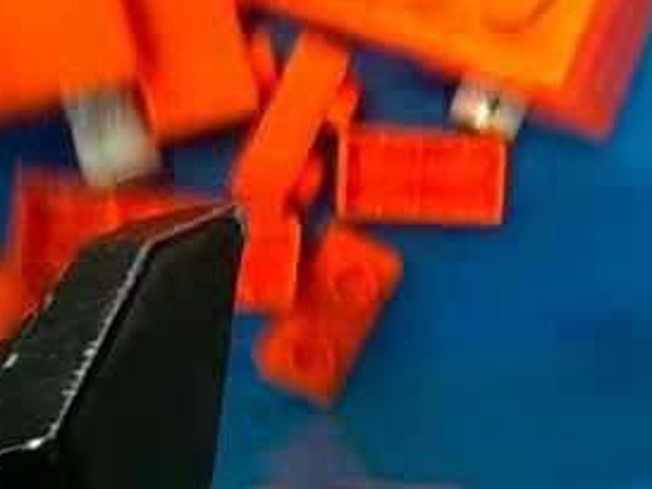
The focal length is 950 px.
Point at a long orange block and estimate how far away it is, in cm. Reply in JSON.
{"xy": [306, 354], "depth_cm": 16.5}
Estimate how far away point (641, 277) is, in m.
0.190
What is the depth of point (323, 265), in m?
0.164
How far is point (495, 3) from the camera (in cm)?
15.1
